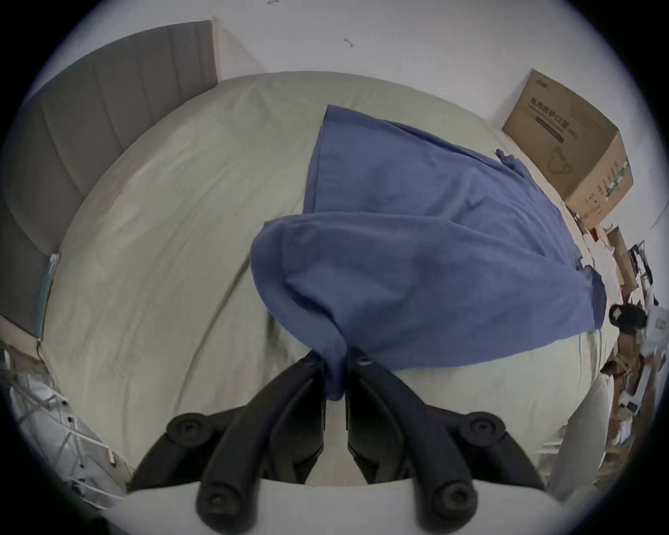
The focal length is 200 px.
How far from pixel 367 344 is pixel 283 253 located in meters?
0.086

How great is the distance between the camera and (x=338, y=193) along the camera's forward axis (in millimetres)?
182

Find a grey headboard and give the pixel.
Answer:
(91, 145)

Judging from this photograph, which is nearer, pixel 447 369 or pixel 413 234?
pixel 447 369

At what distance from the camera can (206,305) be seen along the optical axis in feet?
0.398

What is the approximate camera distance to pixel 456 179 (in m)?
0.220

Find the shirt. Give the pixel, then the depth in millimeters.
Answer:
(415,261), 152 millimeters

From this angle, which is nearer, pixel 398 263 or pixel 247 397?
pixel 247 397

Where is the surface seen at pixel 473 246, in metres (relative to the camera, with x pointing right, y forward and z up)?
(0.140, 0.169, 0.023)

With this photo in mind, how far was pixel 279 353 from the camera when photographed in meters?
0.116

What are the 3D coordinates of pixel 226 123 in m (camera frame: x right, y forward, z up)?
(-0.187, 0.250, 0.250)

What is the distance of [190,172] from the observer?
184 millimetres

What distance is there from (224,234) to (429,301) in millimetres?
176

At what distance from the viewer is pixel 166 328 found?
0.109 metres

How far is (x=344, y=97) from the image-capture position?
1.154ft

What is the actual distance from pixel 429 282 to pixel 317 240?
9.5 centimetres

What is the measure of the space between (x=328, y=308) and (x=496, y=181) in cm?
35.3

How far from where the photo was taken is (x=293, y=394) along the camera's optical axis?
0.066 m
